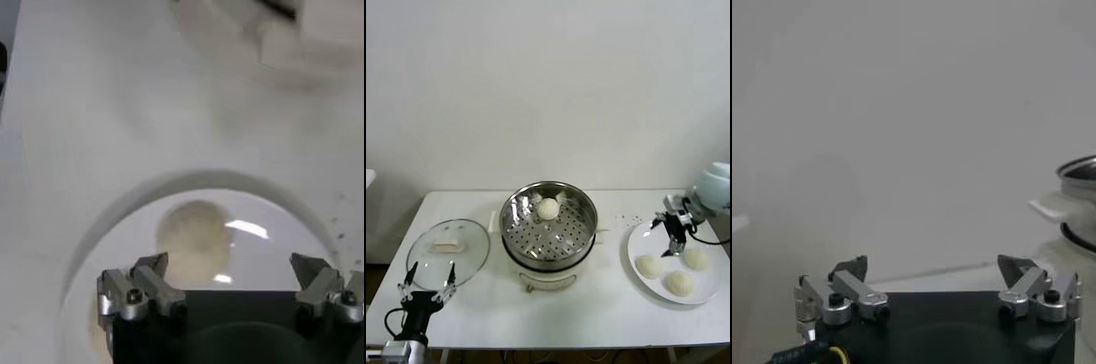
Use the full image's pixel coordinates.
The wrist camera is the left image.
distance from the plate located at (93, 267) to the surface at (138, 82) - 211mm.
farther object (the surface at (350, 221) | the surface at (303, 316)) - The surface at (350, 221).
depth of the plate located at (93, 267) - 344mm.
